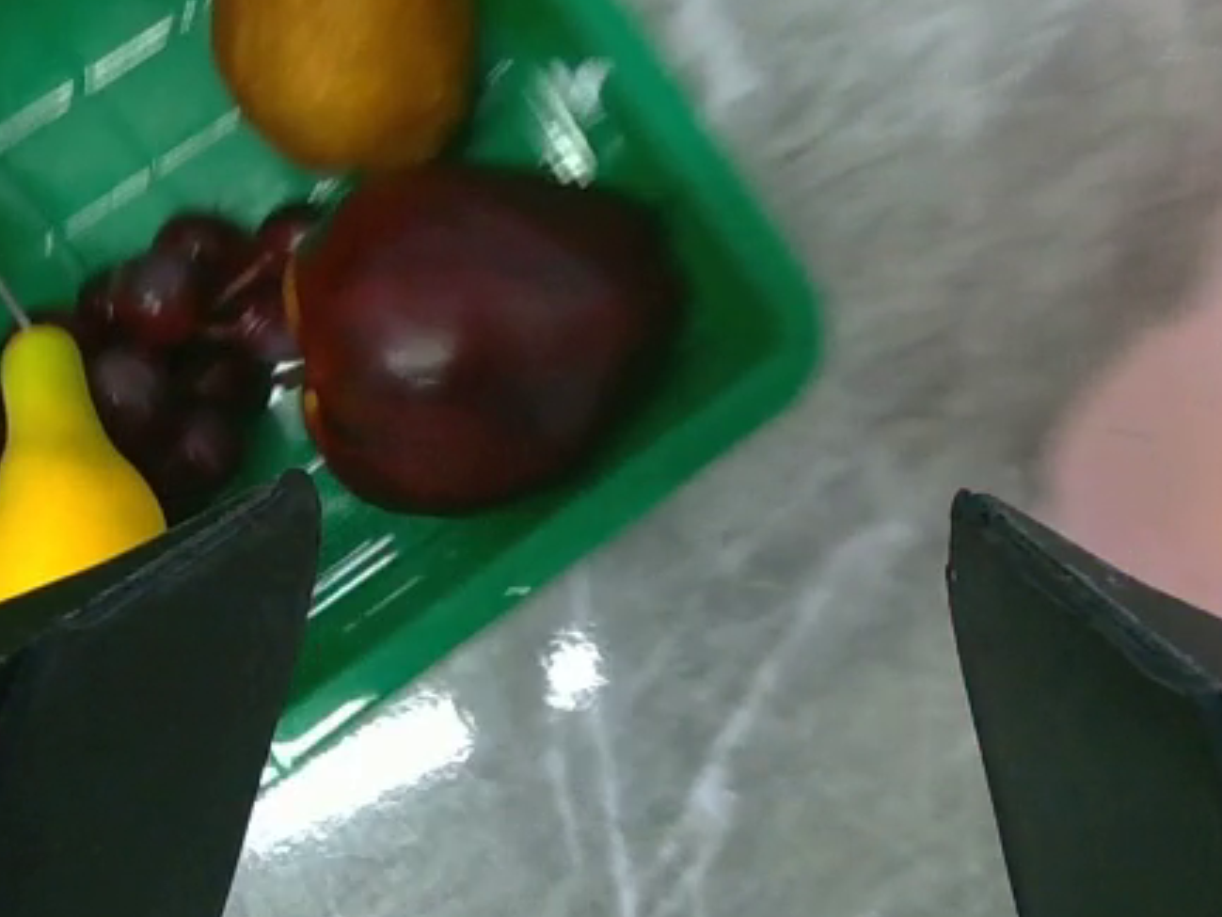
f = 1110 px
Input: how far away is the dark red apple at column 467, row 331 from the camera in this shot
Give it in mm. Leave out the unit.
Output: 216
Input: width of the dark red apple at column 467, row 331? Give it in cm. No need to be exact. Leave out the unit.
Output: 8
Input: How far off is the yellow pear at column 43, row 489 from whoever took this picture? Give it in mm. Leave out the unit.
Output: 197
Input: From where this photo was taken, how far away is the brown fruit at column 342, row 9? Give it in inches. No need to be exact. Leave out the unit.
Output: 9
